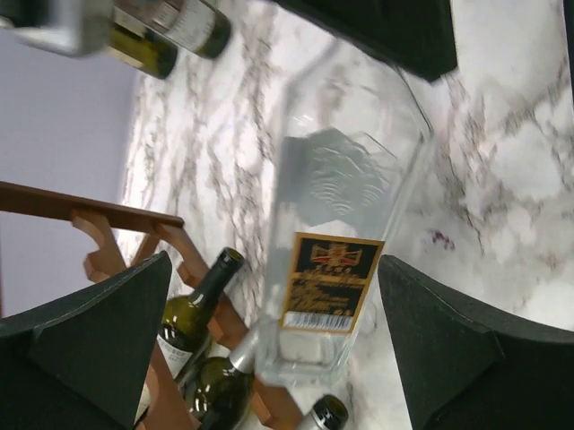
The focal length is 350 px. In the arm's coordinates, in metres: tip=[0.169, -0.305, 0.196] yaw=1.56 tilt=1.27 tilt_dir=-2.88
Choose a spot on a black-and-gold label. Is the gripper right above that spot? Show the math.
Black-and-gold label: at (332, 270)
Spot straight below the gripper: (327, 273)
Gap right in the picture: about 0.001 m
Gap up in the picture: about 0.002 m
Picture right, in the arm's axes = (cos(yaw), sin(yaw)) = (cos(1.56), sin(1.56)) = (0.011, 1.000)
Picture up, in the arm's axes = (-sin(yaw), cos(yaw)) = (-1.000, 0.011)
Move = gap right * picture right + gap up * picture up = 0.001 * (0.011, 1.000) + 0.002 * (-1.000, 0.011) = (-0.002, 0.001) m
Goal = tip + move = (0.169, -0.305) + (-0.002, 0.001) = (0.167, -0.304) m
Distance to move = sqrt((-0.002)^2 + 0.001^2) = 0.002 m
Lined up (within 0.02 m)? 0.002 < 0.02, so yes
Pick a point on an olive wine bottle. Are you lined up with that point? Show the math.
Olive wine bottle: at (218, 389)
Spot straight below the gripper: (327, 273)
Gap right in the picture: about -0.197 m
Gap up in the picture: about -0.085 m
Picture right, in the arm's axes = (cos(yaw), sin(yaw)) = (cos(1.56), sin(1.56)) = (0.011, 1.000)
Picture up, in the arm's axes = (-sin(yaw), cos(yaw)) = (-1.000, 0.011)
Move = gap right * picture right + gap up * picture up = -0.197 * (0.011, 1.000) + (-0.085) * (-1.000, 0.011) = (0.083, -0.198) m
Goal = tip + move = (0.169, -0.305) + (0.083, -0.198) = (0.252, -0.503) m
Distance to move = sqrt(0.083^2 + (-0.198)^2) = 0.215 m
Lined up (within 0.02 m)? 0.215 >= 0.02, so no
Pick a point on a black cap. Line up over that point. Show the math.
Black cap: at (332, 414)
Spot straight below the gripper: (327, 273)
Gap right in the picture: about -0.076 m
Gap up in the picture: about -0.093 m
Picture right, in the arm's axes = (cos(yaw), sin(yaw)) = (cos(1.56), sin(1.56)) = (0.011, 1.000)
Picture up, in the arm's axes = (-sin(yaw), cos(yaw)) = (-1.000, 0.011)
Move = gap right * picture right + gap up * picture up = -0.076 * (0.011, 1.000) + (-0.093) * (-1.000, 0.011) = (0.092, -0.077) m
Goal = tip + move = (0.169, -0.305) + (0.092, -0.077) = (0.261, -0.382) m
Distance to move = sqrt(0.092^2 + (-0.077)^2) = 0.120 m
Lined up before the move (within 0.02 m)? 0.120 >= 0.02, so no
